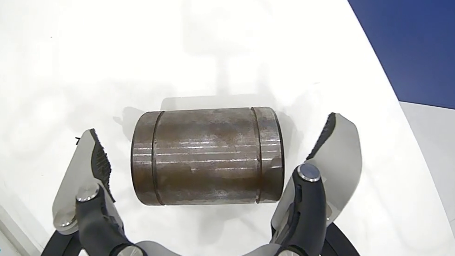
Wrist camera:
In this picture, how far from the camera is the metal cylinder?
The metal cylinder is at a depth of 0.108 metres.
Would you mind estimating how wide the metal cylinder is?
A grasp on the metal cylinder requires a jaw opening of about 0.049 metres.
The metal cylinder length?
The true length of the metal cylinder, not its pixel size, is 0.073 metres.
